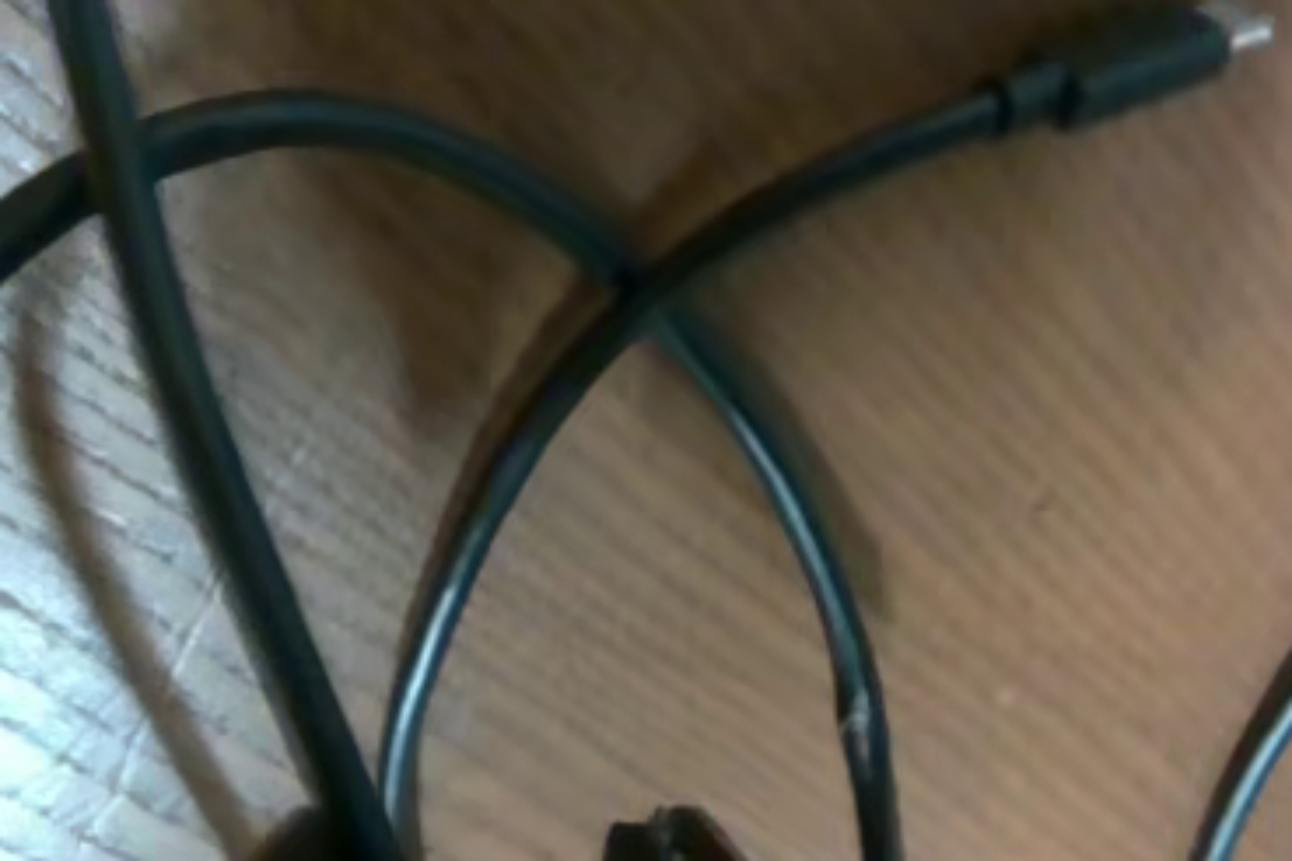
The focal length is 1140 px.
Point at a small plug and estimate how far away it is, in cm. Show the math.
Location: (1139, 54)
Edge pixels: (1116, 11), (1148, 104)
Size in the image = √((1148 − 1116)² + (104 − 11)²) = 98 px
Real size ≈ 1.0 cm
Distance = focal length × real size ÷ size in the image = 1140 × 1.0 ÷ 98 = 11.6 cm
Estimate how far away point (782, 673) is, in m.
0.15
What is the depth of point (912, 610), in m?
0.15
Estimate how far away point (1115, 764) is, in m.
0.17
